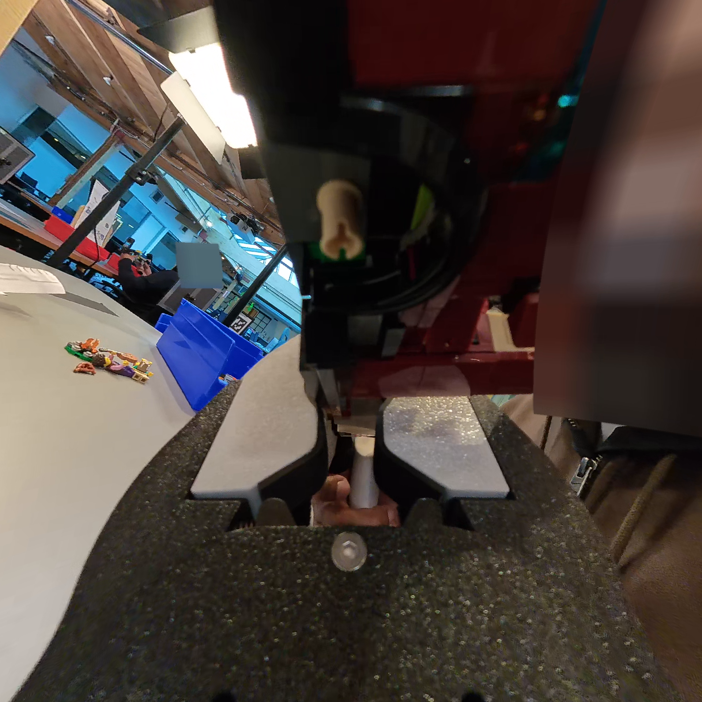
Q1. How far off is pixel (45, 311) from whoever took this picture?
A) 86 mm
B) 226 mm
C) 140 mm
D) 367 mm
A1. D

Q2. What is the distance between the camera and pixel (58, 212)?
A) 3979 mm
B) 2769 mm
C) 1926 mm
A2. A

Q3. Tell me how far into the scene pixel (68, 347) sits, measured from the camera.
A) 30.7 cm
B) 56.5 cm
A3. A

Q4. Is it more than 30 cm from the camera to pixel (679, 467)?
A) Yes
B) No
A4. B

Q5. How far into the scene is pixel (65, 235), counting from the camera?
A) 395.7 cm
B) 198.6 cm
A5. B

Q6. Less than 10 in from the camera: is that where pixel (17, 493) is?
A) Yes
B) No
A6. A

